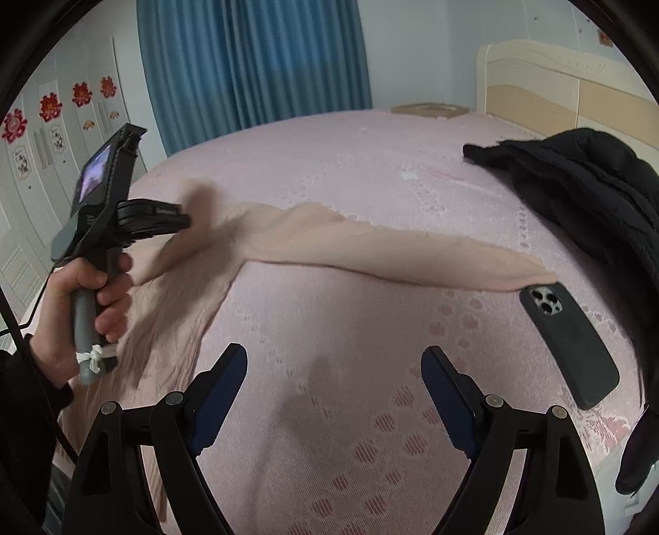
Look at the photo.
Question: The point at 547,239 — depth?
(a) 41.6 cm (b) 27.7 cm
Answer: (b) 27.7 cm

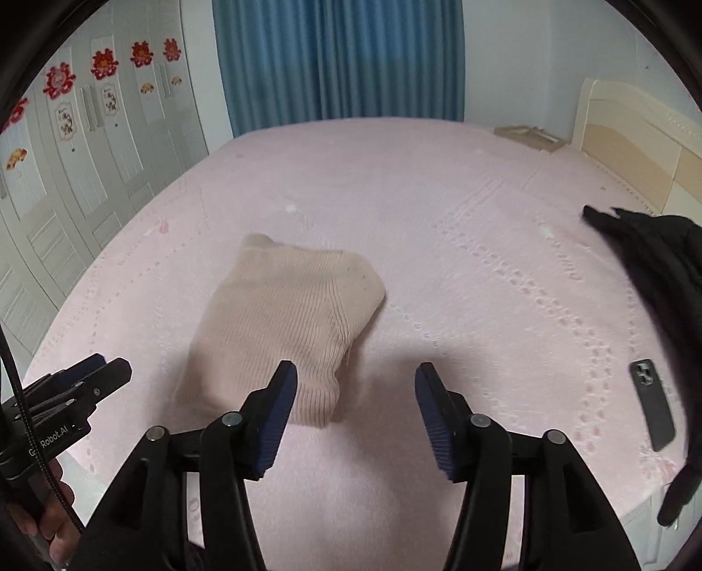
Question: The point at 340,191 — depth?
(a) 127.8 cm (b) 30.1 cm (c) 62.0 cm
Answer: (c) 62.0 cm

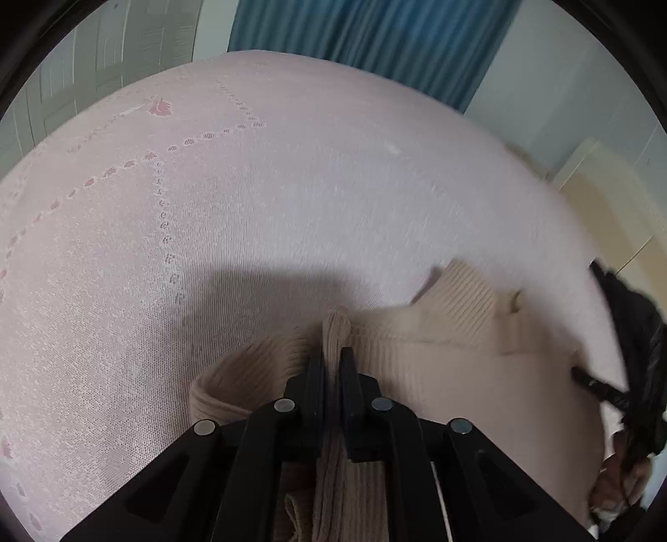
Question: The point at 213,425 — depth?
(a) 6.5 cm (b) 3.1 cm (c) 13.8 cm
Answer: (a) 6.5 cm

